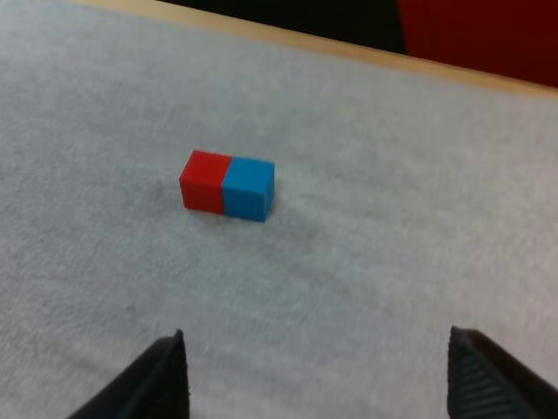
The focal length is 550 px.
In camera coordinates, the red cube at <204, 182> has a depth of 491 millimeters.
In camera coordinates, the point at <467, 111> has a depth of 621 millimeters.
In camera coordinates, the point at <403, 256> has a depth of 489 millimeters.
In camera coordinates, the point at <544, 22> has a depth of 888 millimeters.
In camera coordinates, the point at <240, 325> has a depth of 443 millimeters.
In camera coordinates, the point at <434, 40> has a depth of 991 millimeters.
